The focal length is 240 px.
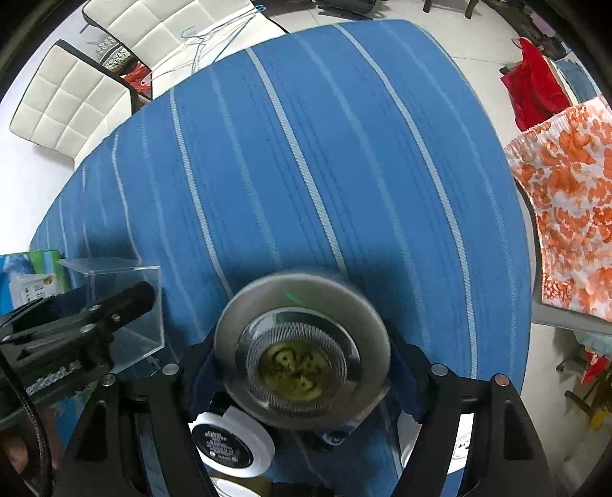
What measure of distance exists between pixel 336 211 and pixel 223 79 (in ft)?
0.40

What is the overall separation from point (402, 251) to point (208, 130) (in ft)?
0.45

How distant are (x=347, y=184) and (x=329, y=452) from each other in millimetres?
183

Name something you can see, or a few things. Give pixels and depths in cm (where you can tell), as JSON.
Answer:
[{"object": "grey round tin", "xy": [301, 302], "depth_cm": 7.9}, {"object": "clear box", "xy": [114, 283]}, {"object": "orange floral cloth", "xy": [570, 214]}, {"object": "black label", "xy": [229, 444], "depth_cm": 11.6}]

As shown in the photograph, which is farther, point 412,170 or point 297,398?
point 412,170

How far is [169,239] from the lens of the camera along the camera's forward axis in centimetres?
13.4

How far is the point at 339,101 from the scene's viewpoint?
11.1 centimetres

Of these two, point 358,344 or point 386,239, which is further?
point 386,239

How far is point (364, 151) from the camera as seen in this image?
4.42 inches

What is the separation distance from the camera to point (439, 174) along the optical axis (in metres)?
0.11

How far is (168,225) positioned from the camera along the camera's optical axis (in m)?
0.13

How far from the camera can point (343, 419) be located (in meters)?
0.08

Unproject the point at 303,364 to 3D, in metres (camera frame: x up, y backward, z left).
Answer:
(-0.037, -0.078, 0.000)

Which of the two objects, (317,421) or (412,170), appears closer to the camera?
(317,421)

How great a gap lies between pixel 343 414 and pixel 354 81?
6.72 inches

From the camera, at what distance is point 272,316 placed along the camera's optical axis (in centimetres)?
8.0

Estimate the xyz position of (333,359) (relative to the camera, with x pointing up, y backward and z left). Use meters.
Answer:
(-0.035, -0.077, -0.010)

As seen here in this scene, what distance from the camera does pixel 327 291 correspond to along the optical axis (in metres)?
0.08
